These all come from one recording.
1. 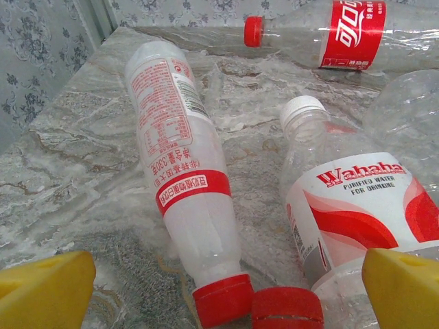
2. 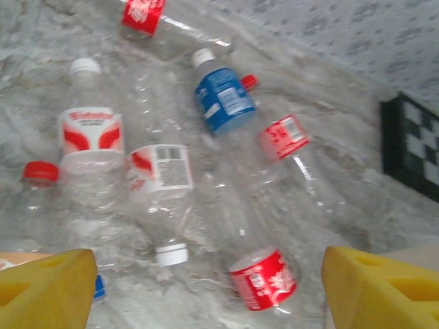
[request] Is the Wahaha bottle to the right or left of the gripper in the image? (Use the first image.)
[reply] right
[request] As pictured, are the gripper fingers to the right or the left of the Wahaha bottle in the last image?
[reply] right
